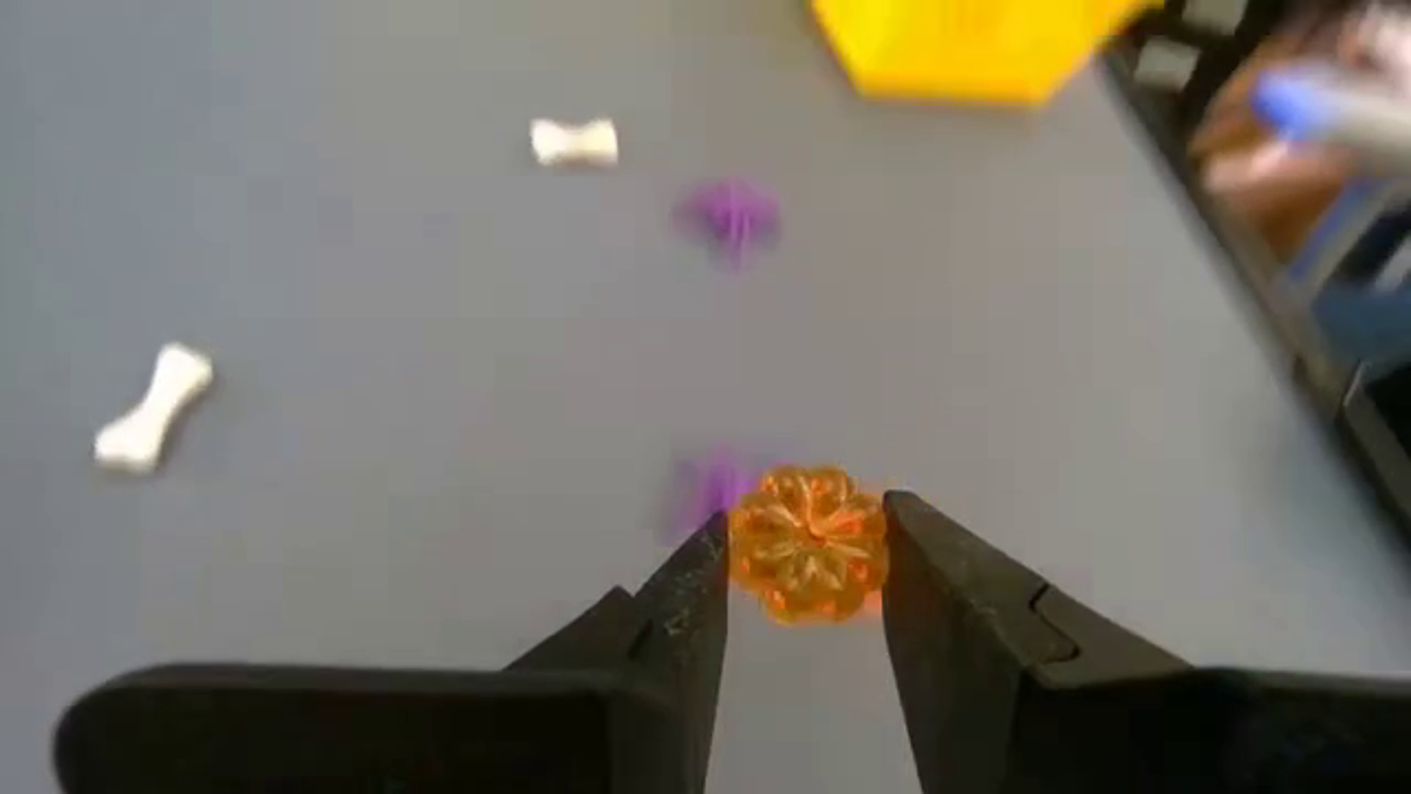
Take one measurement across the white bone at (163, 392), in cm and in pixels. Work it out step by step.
Physical span: about 2.8 cm
Opposite edges: (114, 468), (190, 352)
Apparent span = sqrt((190 - 114)^2 + (468 - 352)^2) = 139 px
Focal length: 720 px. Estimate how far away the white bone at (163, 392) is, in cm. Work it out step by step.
Distance from the camera = focal length * physical span / apparent span = 720 * 2.8 / 139 = 14.5 cm
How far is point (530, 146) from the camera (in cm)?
21.5
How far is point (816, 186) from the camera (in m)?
0.24
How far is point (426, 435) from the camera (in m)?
0.15
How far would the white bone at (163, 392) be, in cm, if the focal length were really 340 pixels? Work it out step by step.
Distance from the camera = focal length * physical span / apparent span = 340 * 2.8 / 139 = 6.8 cm
